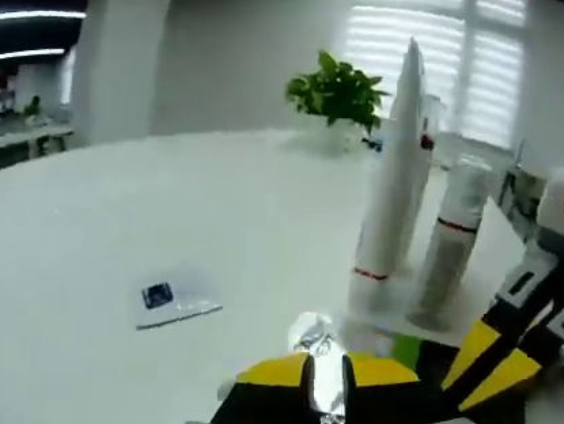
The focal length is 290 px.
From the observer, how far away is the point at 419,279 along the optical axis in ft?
0.58

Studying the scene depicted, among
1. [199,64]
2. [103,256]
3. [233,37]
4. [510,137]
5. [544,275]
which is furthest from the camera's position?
[199,64]

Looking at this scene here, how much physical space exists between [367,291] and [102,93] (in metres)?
2.72

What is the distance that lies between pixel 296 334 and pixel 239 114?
9.556 ft

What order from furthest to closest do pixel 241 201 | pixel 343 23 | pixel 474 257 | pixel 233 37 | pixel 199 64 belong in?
pixel 199 64 → pixel 233 37 → pixel 343 23 → pixel 241 201 → pixel 474 257

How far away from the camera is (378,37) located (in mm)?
2066

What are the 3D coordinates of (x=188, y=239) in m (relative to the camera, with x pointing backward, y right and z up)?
(-0.286, -0.097, -0.028)

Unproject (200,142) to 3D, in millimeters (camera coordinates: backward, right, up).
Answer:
(-944, -283, 238)

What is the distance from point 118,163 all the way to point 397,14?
2.48m

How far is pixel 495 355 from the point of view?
0.374 ft

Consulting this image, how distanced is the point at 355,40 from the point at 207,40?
171.2 centimetres

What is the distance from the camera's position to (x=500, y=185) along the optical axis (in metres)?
1.86

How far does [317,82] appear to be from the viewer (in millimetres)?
933

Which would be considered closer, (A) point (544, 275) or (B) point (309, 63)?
(A) point (544, 275)

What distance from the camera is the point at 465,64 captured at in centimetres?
177.8

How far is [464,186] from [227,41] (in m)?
3.23

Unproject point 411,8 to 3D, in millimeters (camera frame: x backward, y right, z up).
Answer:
(-1855, 1033, 1791)

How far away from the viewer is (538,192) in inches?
58.10

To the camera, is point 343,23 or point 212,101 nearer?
point 343,23

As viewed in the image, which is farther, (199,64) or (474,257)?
(199,64)

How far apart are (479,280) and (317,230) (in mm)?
193

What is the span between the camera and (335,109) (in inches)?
35.44

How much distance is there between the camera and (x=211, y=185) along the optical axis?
18.62 inches
